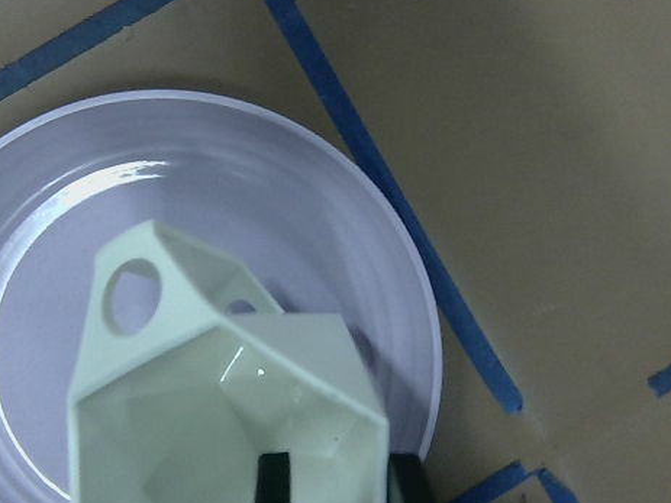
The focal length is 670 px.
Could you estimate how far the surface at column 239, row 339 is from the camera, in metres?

Approximately 0.210 metres.

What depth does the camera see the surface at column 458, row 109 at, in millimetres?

Approximately 267 millimetres.

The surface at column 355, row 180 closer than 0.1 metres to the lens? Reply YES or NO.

NO.

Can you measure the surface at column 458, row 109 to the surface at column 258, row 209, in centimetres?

Approximately 8.8 centimetres.

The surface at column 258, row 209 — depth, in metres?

Approximately 0.255 metres.

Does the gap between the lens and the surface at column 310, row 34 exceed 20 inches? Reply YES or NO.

NO.

